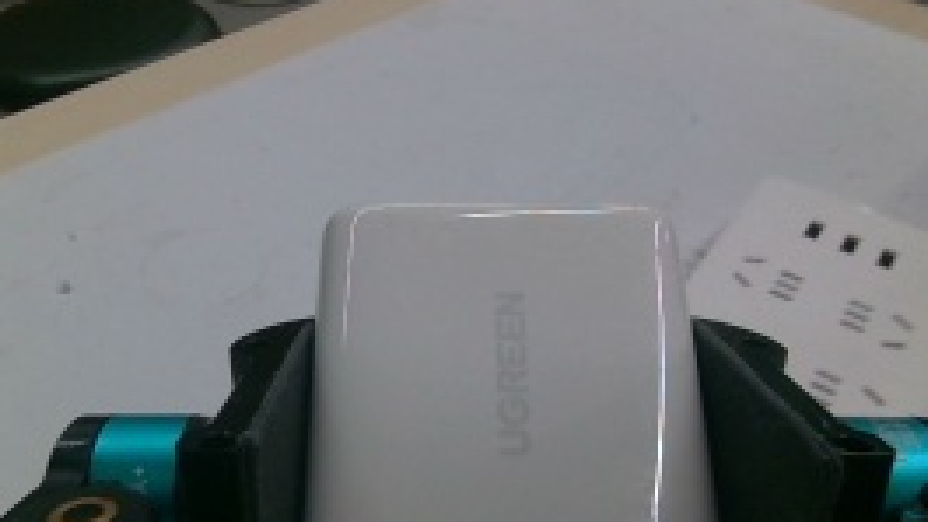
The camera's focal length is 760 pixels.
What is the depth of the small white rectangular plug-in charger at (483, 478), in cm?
8.9
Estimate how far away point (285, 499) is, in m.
0.09
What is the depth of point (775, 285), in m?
0.28
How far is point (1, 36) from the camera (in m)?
0.94
